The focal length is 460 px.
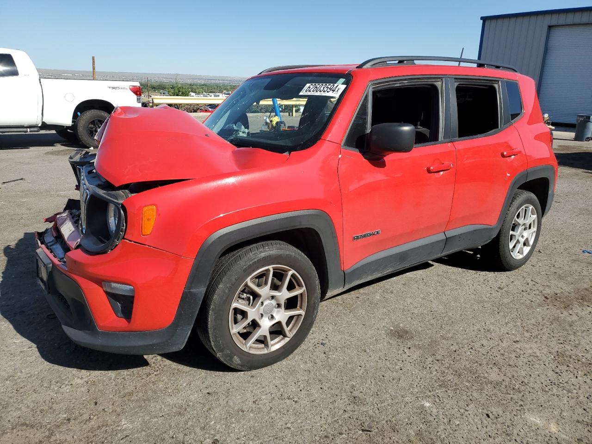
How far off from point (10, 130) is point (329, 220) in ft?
35.8

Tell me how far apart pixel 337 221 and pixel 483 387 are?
1300 millimetres

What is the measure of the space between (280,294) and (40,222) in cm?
406

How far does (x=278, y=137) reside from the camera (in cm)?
321

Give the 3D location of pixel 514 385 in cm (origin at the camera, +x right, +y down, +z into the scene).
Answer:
(129, 97, 273)

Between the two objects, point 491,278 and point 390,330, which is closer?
point 390,330

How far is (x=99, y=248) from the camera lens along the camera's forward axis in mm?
2418

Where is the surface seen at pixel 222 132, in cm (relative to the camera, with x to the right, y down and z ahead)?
(-58, -71, 363)

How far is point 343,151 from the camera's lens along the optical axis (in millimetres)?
2943

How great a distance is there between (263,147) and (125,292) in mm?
1316

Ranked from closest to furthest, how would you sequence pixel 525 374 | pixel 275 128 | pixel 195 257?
1. pixel 195 257
2. pixel 525 374
3. pixel 275 128

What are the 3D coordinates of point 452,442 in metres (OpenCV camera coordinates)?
(0.77, 1.09, 2.29)

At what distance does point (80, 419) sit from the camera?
2.38m

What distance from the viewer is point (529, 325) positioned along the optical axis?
345 centimetres

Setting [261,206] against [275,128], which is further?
[275,128]

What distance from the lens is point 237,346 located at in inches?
105

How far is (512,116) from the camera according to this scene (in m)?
4.15

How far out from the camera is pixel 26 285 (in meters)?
3.86

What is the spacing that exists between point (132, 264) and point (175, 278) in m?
0.23

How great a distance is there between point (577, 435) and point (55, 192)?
717 centimetres

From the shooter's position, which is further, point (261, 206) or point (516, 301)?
point (516, 301)

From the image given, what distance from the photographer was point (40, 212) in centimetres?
593

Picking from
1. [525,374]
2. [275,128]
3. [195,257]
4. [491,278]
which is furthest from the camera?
[491,278]
